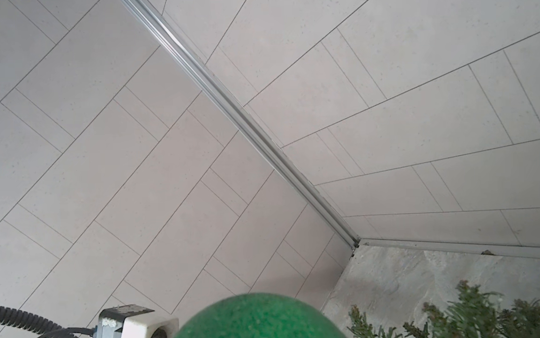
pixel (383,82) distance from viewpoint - 502 millimetres
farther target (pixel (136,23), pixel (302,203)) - pixel (302,203)
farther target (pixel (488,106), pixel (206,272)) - pixel (206,272)
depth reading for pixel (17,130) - 608 millimetres
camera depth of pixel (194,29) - 684 millimetres
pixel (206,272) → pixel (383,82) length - 522 millimetres
